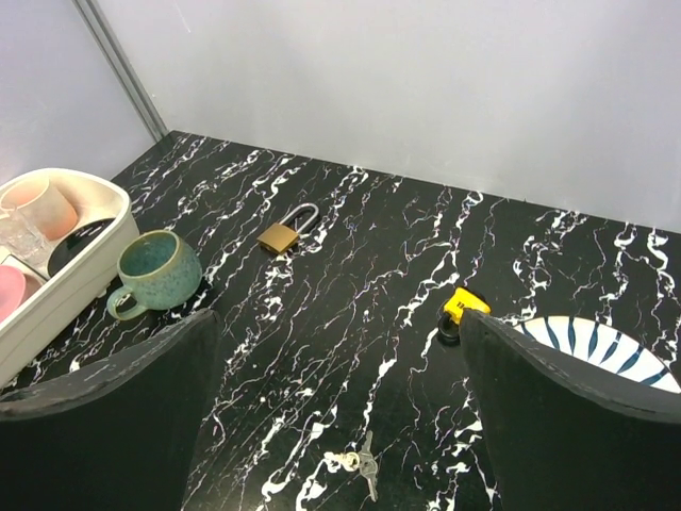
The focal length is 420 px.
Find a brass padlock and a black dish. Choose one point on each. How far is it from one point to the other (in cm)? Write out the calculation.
Brass padlock: at (280, 236), depth ≈ 66.9 cm
Black dish: at (75, 238), depth ≈ 73.4 cm
Difference across the image ≈ 37.6 cm
Depth difference = 73.4 − 66.9 = 6.5 cm
Straight-line distance = √(difference across the image² + depth difference²) = √(37.6² + 6.5²) = 38.2 cm
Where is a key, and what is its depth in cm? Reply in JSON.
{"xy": [367, 463], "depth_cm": 44.1}
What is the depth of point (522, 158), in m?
0.60
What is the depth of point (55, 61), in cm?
77.5
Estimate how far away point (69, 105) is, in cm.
81.7
